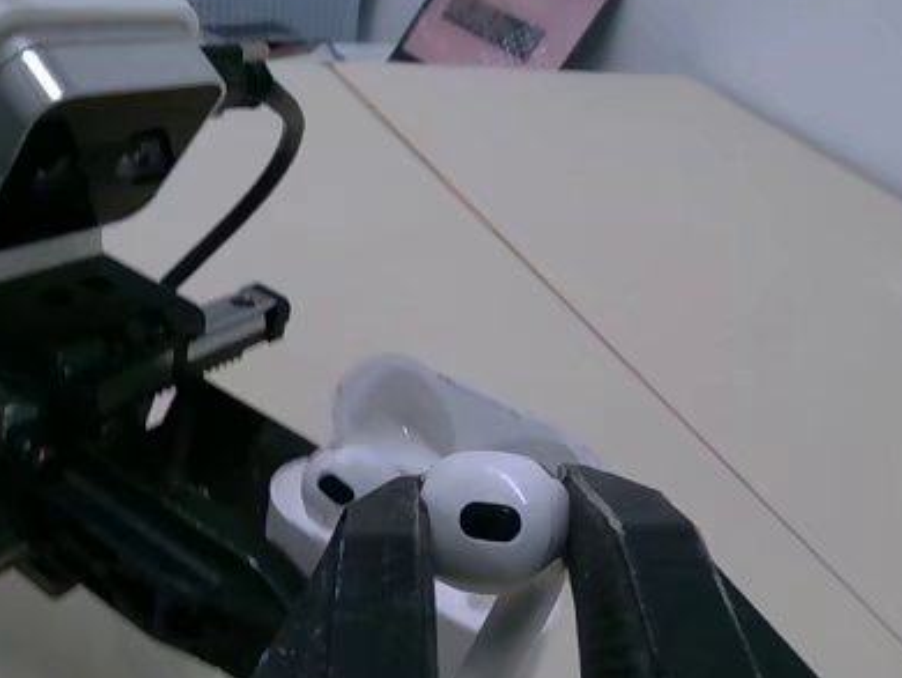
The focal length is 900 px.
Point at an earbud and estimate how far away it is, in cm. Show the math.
Position in the image: (498, 510)
Edges: (494, 452), (494, 593)
Apparent span = 593 − 452 = 141 px
Real span ≈ 1.5 cm
Distance = focal length × real span / apparent span = 900 × 1.5 / 141 = 9.6 cm
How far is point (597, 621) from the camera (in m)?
0.079
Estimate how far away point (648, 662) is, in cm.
6.7
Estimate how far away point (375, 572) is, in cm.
7.7
